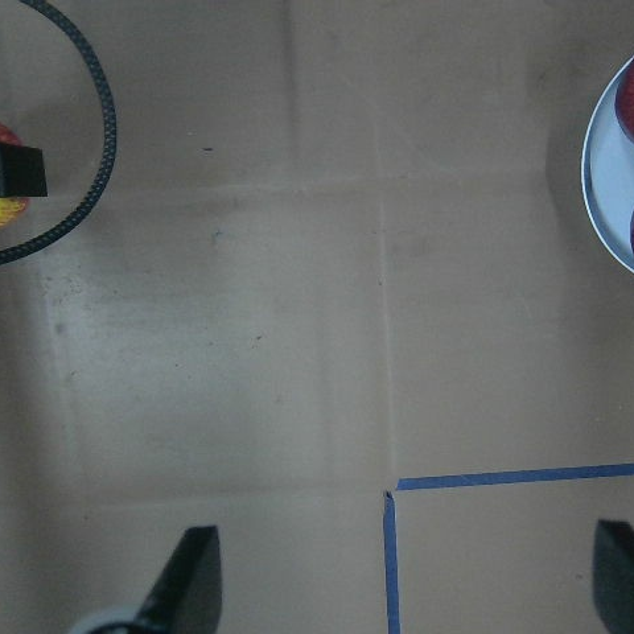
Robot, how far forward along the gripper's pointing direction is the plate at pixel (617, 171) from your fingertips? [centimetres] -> 29.0
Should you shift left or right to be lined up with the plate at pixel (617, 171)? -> right
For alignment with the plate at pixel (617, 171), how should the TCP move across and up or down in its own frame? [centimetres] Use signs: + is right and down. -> [17.3, -13.7]
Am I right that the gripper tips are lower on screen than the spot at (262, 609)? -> no
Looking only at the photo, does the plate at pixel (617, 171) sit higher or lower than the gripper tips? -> higher
